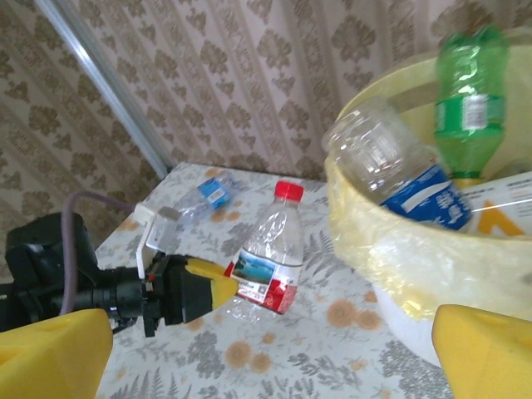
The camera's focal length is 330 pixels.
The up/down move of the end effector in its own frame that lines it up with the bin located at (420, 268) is 0.063 m down.
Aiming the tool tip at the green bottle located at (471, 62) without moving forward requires 0.197 m to the right and 0.060 m up.
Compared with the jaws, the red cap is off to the right.
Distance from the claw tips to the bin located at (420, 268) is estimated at 0.161 m.
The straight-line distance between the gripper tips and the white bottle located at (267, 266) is 0.274 m.
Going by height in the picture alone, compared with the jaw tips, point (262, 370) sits lower.
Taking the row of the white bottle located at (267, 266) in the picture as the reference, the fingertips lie below it.
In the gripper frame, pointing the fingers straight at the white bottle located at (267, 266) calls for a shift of 0.001 m to the left and 0.150 m down.
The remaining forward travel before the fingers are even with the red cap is 0.260 m.
